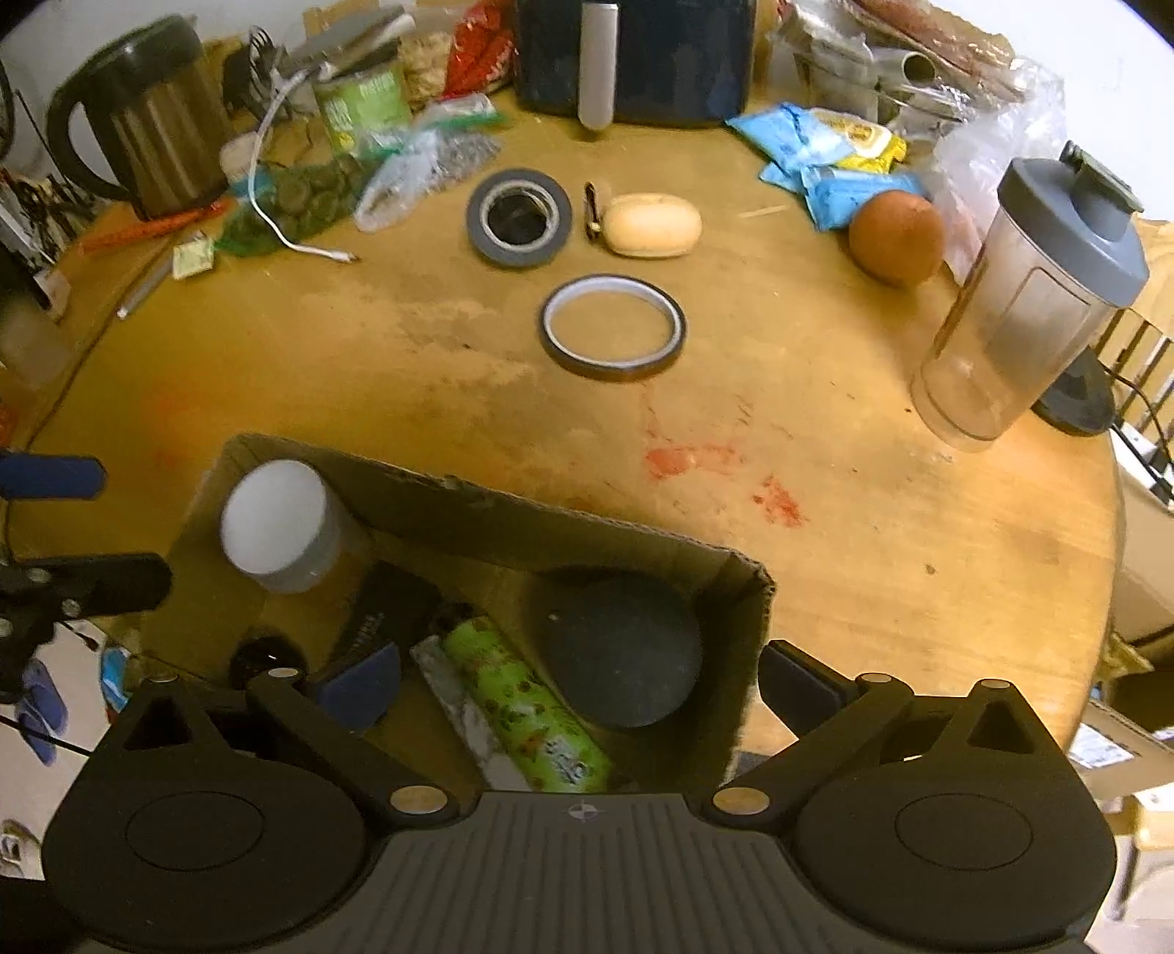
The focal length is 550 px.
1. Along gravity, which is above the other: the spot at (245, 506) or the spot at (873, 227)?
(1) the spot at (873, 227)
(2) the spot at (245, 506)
(2)
